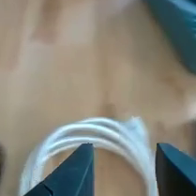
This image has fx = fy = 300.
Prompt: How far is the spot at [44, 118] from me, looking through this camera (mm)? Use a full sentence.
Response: Relative to the camera, the spot at [44, 118] sits at a depth of 305 millimetres.

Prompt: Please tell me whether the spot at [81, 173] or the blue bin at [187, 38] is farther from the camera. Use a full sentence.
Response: Of the two, the spot at [81, 173] and the blue bin at [187, 38], the farther is the blue bin at [187, 38].

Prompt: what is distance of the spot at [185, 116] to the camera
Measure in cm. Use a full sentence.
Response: The range from the camera to the spot at [185, 116] is 38.9 centimetres.

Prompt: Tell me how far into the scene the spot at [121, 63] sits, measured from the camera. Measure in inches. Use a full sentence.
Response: The z-distance from the camera to the spot at [121, 63] is 15.4 inches.

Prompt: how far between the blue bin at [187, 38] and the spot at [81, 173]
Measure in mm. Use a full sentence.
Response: From the blue bin at [187, 38] to the spot at [81, 173] it is 375 millimetres.

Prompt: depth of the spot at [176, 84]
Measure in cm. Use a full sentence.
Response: Measured from the camera, the spot at [176, 84] is 41.5 centimetres away.

